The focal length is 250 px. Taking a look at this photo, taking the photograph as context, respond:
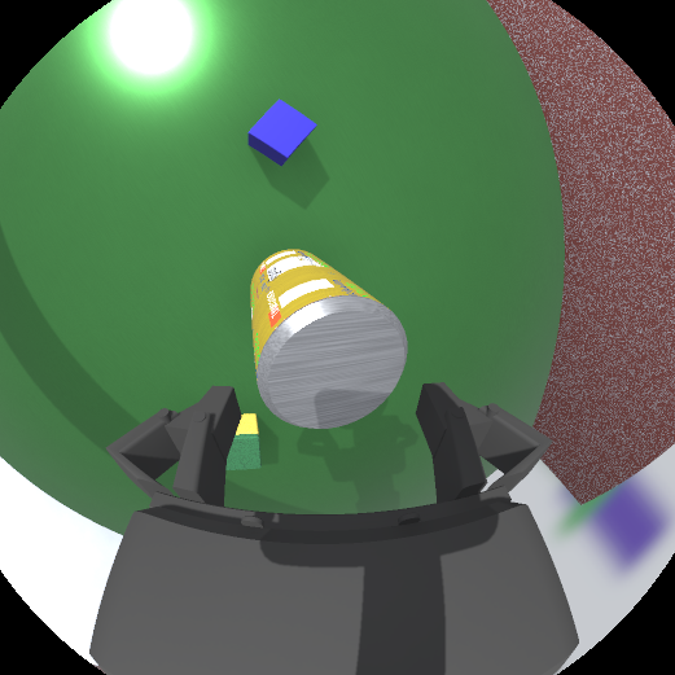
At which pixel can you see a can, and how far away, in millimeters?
(321,342), 88 millimeters

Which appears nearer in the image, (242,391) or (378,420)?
(242,391)

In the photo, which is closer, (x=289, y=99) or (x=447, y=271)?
(x=289, y=99)

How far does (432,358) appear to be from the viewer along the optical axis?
29.8 cm

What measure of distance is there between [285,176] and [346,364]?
5.81 inches

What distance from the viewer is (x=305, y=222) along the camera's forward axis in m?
0.178

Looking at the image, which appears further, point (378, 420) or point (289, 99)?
point (378, 420)

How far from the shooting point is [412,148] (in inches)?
6.71

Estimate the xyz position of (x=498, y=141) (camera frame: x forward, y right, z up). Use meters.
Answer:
(0.184, 0.186, 0.224)

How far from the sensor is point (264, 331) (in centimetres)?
9.3

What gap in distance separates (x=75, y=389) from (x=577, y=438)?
3.592ft

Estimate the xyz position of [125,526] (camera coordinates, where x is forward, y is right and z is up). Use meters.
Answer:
(0.287, -0.454, -0.408)

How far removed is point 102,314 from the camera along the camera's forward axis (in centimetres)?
14.7

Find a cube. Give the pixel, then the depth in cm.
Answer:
[280,132], 11.5 cm

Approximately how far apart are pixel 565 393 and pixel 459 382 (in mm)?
476

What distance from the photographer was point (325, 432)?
298 millimetres

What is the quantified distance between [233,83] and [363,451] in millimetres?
446

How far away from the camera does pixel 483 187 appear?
208mm

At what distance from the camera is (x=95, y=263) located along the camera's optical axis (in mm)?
128
